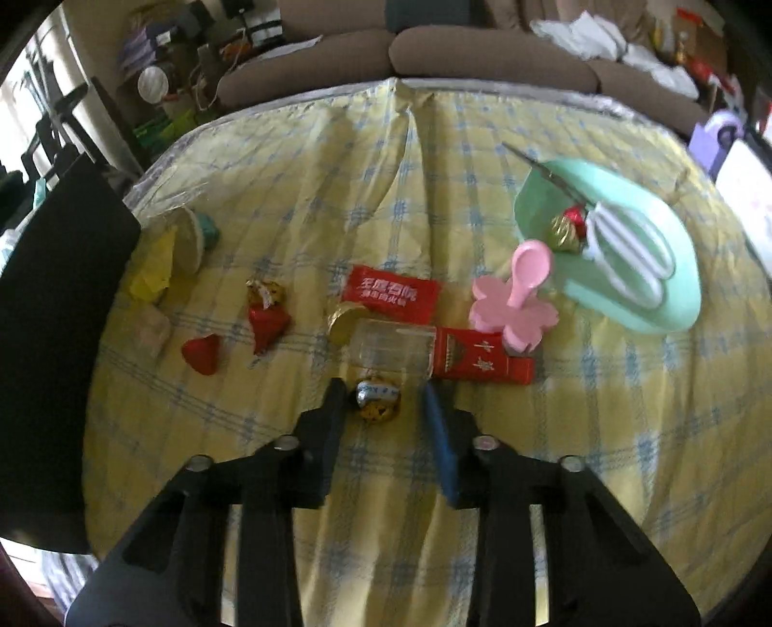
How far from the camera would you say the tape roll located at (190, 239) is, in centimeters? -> About 17.4 centimeters
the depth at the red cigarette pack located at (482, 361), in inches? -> About 4.7 inches
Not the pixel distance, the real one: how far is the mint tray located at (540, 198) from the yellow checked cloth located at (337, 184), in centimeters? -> About 14.1 centimeters
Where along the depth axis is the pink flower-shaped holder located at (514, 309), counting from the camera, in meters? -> About 0.128 meters
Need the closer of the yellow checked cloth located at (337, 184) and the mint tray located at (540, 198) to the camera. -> The mint tray
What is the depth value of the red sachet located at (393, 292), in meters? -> About 0.143 meters
